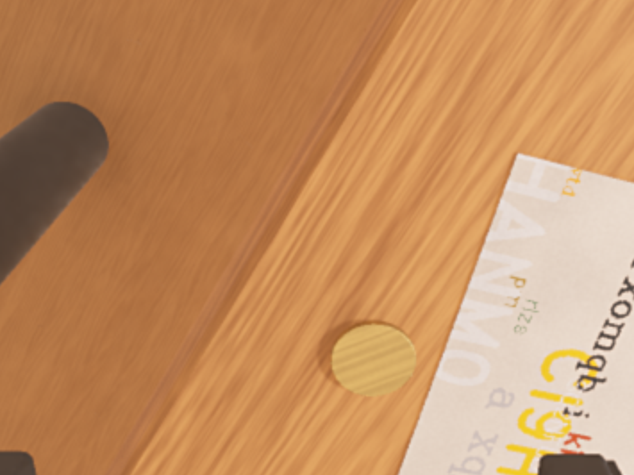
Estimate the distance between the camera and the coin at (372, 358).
16.1 cm

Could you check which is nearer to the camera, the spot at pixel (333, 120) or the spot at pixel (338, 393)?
the spot at pixel (333, 120)

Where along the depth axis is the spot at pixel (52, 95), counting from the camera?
84.3 cm

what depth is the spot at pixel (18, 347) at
98.1 cm

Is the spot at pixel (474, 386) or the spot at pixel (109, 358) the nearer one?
the spot at pixel (474, 386)

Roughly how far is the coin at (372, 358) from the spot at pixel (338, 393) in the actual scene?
1.3 cm

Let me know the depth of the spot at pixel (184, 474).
17.8 cm

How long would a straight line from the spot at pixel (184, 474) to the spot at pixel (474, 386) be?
7.0 cm

